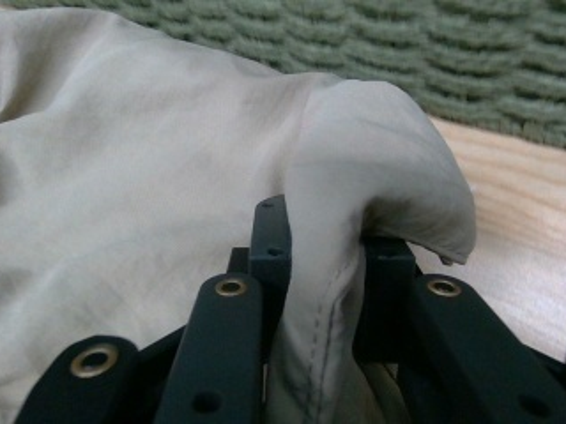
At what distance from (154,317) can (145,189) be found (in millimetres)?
45

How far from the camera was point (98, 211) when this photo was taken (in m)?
0.13

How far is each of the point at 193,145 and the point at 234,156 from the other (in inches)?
0.65

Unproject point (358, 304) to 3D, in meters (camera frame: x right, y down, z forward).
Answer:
(0.014, 0.018, 0.074)

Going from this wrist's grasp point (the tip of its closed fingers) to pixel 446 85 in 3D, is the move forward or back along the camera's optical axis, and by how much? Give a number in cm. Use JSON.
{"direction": "forward", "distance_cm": 2.4}

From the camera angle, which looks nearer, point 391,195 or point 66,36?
point 391,195

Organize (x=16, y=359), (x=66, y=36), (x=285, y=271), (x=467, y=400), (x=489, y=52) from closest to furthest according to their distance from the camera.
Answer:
(x=467, y=400)
(x=285, y=271)
(x=16, y=359)
(x=489, y=52)
(x=66, y=36)

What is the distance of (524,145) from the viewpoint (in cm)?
13.9

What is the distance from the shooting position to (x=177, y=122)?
0.14 m

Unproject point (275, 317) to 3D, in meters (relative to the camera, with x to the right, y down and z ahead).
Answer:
(-0.002, 0.021, 0.077)

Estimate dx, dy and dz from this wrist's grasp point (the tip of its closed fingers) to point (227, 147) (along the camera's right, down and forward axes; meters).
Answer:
(-0.025, -0.028, 0.013)

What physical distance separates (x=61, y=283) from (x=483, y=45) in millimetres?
150

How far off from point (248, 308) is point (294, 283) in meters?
0.01

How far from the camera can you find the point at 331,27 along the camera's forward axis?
14.0cm

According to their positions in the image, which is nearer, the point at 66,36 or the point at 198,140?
the point at 198,140

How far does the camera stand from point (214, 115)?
0.13 meters

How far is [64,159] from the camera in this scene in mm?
143

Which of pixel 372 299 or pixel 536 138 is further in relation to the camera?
pixel 536 138

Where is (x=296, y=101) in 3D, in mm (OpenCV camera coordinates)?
(4, -36, 124)

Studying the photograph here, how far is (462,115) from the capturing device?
0.469ft

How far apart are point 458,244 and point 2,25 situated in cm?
17.7

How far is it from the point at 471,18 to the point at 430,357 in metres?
0.10

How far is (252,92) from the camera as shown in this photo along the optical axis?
0.426 ft

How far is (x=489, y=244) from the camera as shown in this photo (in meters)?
0.12

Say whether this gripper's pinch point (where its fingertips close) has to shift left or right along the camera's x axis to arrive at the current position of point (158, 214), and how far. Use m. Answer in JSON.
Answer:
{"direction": "left", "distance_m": 0.047}

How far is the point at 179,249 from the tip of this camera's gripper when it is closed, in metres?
0.04

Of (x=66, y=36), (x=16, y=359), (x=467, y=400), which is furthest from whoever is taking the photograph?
(x=66, y=36)
